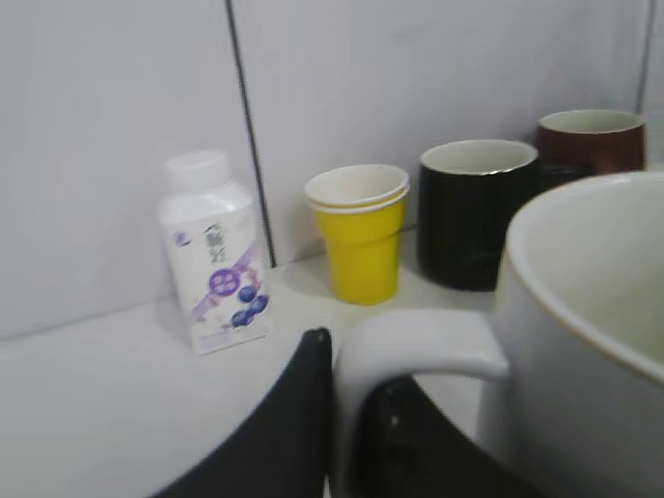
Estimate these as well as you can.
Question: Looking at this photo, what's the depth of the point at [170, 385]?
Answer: About 12.0 inches from the camera.

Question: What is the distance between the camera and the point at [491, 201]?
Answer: It's about 13.4 inches away.

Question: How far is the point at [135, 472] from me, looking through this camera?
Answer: About 9.8 inches from the camera.

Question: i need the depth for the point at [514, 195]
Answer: 13.4 inches or so.

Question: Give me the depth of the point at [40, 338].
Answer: Looks like 14.6 inches.

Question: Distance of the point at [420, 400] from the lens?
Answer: Its depth is about 3.4 inches.

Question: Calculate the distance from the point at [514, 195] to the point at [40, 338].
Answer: I get 13.6 inches.

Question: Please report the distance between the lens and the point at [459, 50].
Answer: 16.9 inches.

